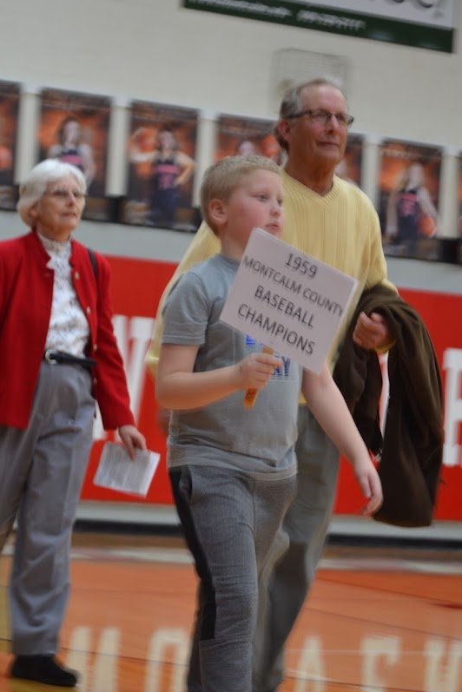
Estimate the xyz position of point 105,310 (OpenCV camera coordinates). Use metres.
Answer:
(-0.45, -0.13, 4.93)

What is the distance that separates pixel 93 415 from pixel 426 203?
7703mm

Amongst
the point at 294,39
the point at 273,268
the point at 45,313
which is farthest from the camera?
the point at 294,39

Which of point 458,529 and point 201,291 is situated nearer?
point 201,291

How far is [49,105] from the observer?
421 inches

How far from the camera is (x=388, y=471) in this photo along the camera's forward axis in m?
3.97

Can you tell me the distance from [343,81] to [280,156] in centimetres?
91

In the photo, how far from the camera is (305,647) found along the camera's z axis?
5683 mm

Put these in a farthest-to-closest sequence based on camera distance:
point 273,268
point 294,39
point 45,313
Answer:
1. point 294,39
2. point 45,313
3. point 273,268

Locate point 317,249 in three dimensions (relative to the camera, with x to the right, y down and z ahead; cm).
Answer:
(24, -27, 388)

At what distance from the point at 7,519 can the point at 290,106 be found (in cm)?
172

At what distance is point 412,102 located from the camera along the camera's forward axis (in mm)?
11953

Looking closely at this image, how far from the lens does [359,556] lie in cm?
1065

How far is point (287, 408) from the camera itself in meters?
3.19

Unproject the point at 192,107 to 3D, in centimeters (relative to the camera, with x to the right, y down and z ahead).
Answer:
(-32, -195, 1121)

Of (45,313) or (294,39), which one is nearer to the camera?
(45,313)

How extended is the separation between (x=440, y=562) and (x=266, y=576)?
7486 mm

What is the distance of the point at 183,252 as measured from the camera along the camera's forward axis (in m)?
11.1

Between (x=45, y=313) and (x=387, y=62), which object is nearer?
(x=45, y=313)

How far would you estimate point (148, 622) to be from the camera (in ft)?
19.9

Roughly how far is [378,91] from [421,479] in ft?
27.1

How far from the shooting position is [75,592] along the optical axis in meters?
6.93

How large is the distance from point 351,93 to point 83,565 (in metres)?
5.20
